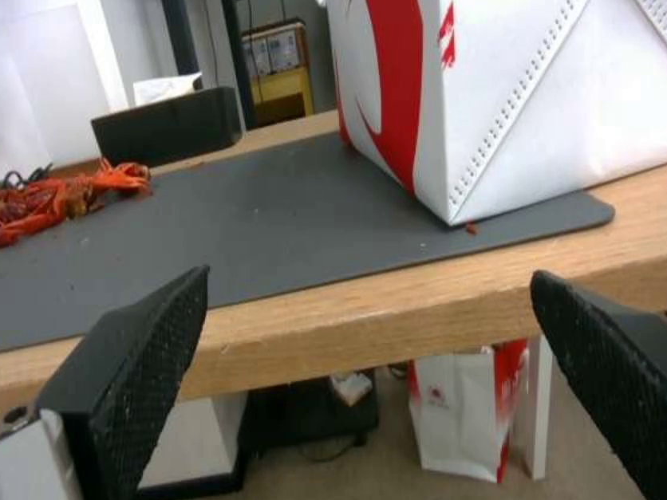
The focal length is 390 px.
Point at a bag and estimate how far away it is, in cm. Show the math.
Position in the image: (463, 396)
Opposite edges: (409, 392), (514, 411)
Span in pixels = √((514 - 409)² + (411 - 392)²) = 107 px
True span ≈ 25.7 cm
Distance = focal length × true span / span in pixels = 390 × 25.7 / 107 = 93.7 cm
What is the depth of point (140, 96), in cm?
68.3
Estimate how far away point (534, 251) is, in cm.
19.1
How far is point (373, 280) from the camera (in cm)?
20.3
